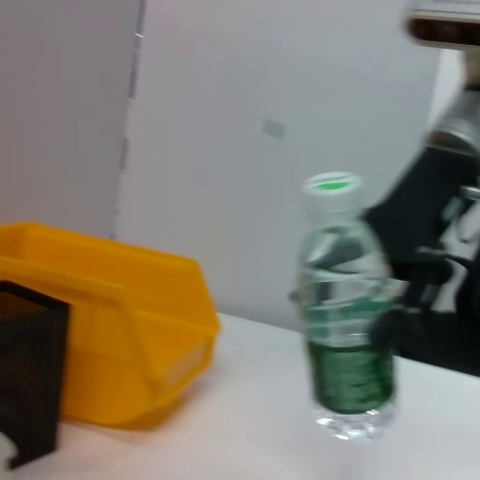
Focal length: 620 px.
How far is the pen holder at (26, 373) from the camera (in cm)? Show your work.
Actual span ≈ 11.7 cm
Edge pixels: (34, 291), (34, 460)
Apparent span = 460 - 291 = 169 px
Distance = focal length * actual span / apparent span = 620 * 11.7 / 169 = 42.9 cm
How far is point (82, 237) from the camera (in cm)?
61.3
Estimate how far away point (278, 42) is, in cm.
81.7
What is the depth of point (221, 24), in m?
0.821
